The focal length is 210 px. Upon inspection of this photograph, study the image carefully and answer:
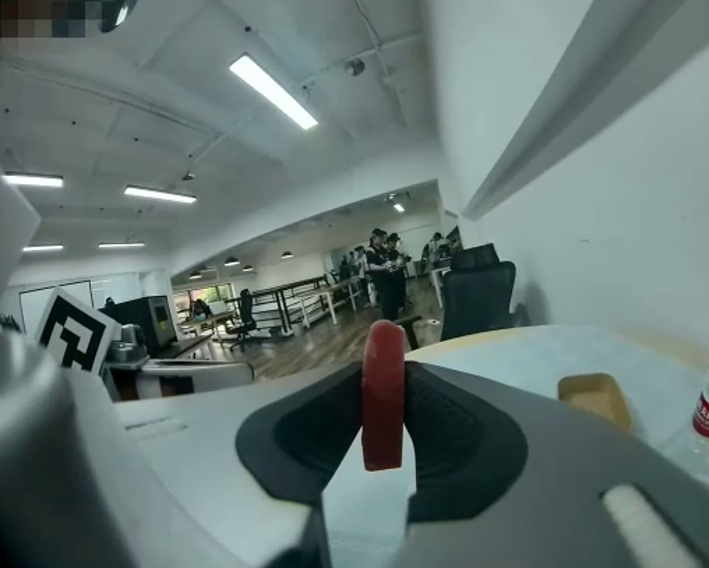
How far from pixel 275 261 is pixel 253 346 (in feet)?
7.481

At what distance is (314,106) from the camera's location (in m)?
2.205

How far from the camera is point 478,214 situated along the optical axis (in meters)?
2.110

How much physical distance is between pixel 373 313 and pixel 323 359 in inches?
74.73

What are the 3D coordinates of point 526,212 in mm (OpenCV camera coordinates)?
(1014, -412, 958)

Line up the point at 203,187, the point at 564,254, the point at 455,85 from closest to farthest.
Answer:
the point at 564,254, the point at 455,85, the point at 203,187

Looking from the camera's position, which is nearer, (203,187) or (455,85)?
(455,85)

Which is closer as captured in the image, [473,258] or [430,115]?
[473,258]

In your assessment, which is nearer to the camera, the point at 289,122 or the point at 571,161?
the point at 571,161

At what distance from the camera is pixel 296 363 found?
279.2 cm

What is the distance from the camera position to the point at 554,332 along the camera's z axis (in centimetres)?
48.2

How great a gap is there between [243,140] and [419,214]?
3972mm

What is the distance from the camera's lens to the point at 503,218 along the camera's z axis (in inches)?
54.36

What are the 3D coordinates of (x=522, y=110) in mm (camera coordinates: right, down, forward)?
(579, -612, 458)

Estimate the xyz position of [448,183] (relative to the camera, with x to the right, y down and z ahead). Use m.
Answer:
(1.347, -1.462, 2.661)

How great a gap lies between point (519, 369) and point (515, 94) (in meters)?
0.929

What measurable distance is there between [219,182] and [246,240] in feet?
4.527

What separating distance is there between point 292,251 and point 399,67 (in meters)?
4.424

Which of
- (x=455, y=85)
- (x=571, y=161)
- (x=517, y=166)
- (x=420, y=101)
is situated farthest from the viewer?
(x=420, y=101)

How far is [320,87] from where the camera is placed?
1875 millimetres

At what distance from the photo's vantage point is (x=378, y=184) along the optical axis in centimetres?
306.0

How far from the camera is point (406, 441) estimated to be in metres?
0.362

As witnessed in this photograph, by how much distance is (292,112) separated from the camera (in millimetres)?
1811
